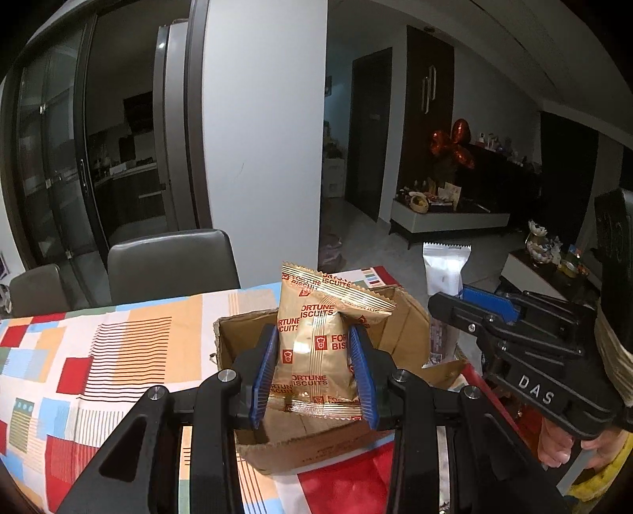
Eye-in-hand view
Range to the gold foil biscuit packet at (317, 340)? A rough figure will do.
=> 108 millimetres.
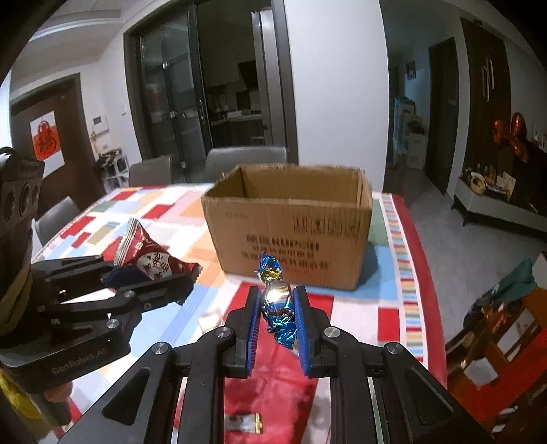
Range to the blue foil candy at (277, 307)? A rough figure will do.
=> 107 millimetres.
